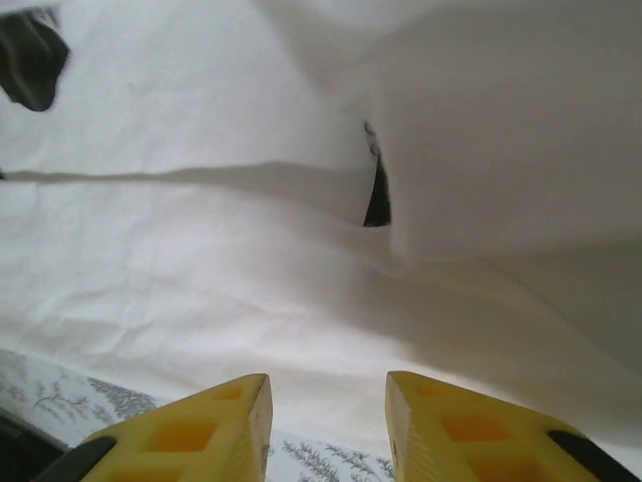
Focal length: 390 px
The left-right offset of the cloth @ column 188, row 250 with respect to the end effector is 5 centimeters to the left.
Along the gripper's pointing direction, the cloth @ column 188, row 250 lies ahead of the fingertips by 5 centimeters.
